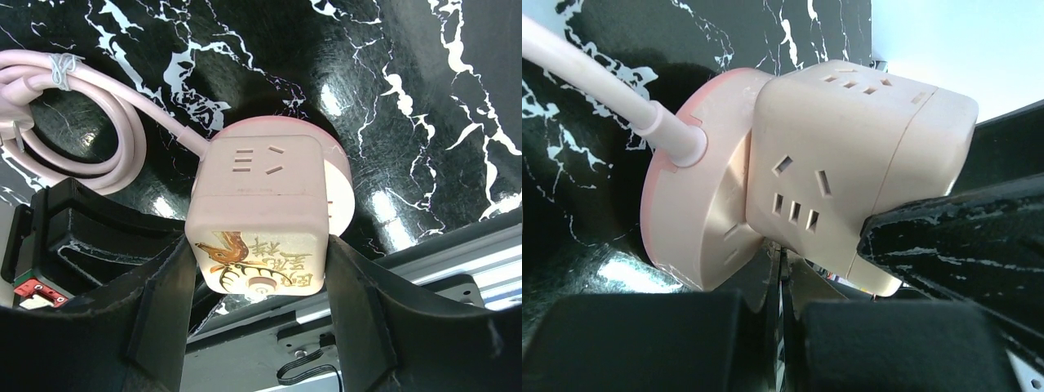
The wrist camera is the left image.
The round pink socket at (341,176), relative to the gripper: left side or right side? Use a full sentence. In the photo, the round pink socket at (341,176) is found to the right of the gripper.
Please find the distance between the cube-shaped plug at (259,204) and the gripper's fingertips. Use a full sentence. The distance separating the cube-shaped plug at (259,204) from the fingertips is 32 mm.
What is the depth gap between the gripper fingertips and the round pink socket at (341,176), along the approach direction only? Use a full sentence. Along the gripper's pointing direction, the round pink socket at (341,176) lies ahead of the fingertips by 38 mm.
